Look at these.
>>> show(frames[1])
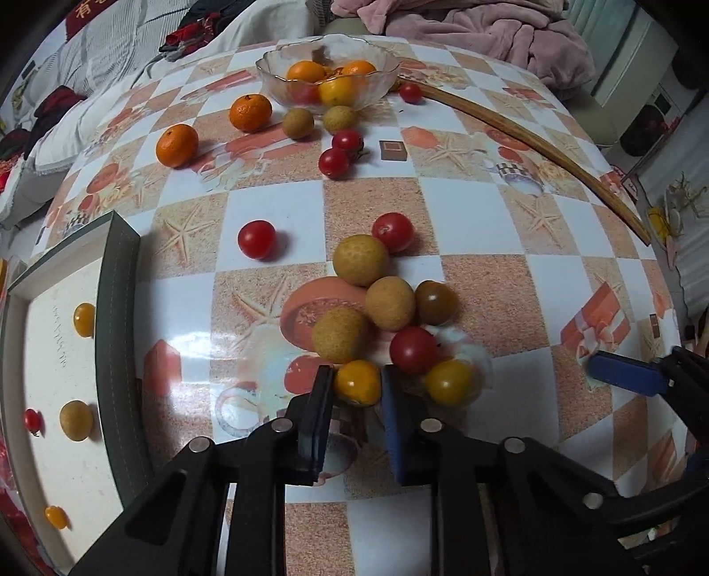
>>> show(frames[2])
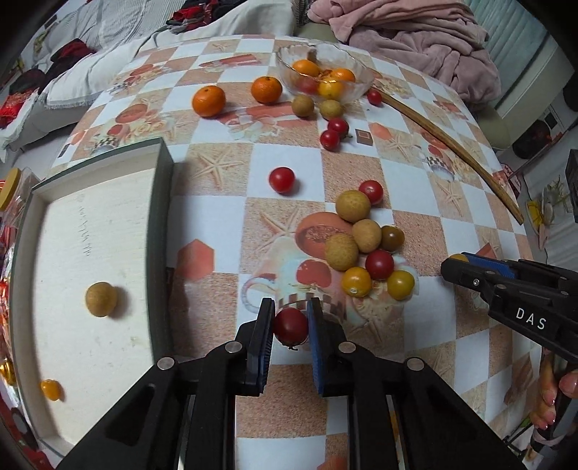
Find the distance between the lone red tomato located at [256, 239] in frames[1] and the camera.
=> Close to 13.4cm.
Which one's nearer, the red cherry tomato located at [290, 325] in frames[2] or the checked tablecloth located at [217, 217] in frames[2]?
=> The closer one is the red cherry tomato.
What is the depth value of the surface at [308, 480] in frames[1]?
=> Roughly 6.6cm from the viewpoint.
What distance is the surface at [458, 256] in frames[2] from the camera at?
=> Around 14.7cm.
